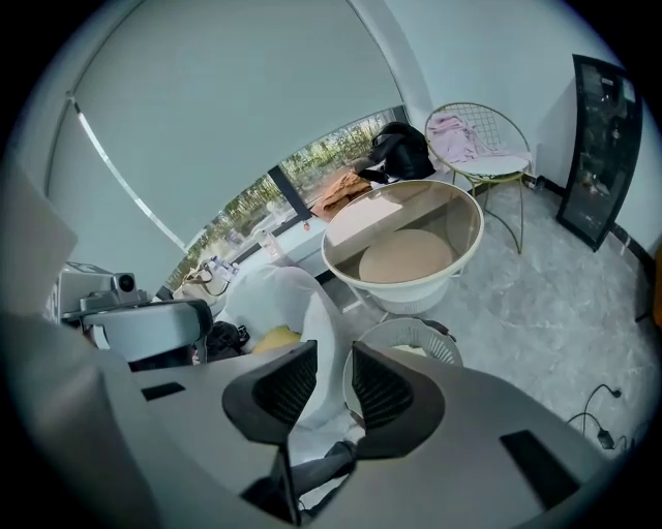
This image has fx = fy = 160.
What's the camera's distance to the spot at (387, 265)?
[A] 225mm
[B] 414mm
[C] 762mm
C
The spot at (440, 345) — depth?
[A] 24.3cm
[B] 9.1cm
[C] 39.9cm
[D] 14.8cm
C
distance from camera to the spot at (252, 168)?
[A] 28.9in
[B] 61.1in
A
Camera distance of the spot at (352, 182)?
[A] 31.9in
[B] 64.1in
A
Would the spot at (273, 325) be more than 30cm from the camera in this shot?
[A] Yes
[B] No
A
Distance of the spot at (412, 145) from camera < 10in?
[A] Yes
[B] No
B
